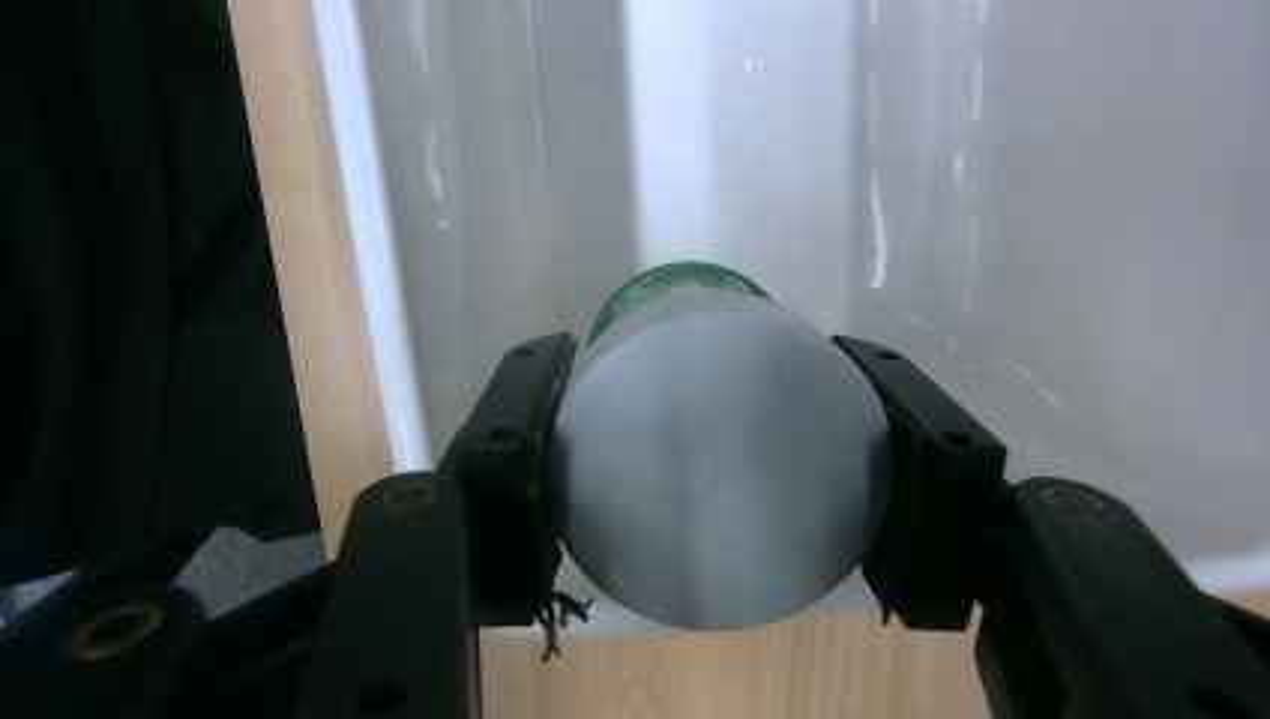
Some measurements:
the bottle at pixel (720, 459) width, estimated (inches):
1.7
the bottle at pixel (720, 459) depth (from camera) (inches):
3.2
